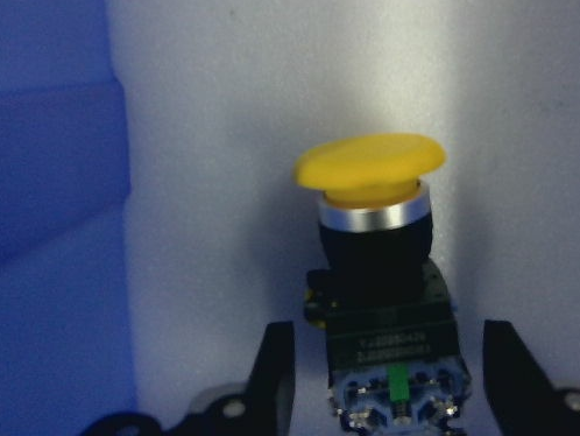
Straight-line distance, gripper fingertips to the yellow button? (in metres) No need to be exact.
0.06 m.
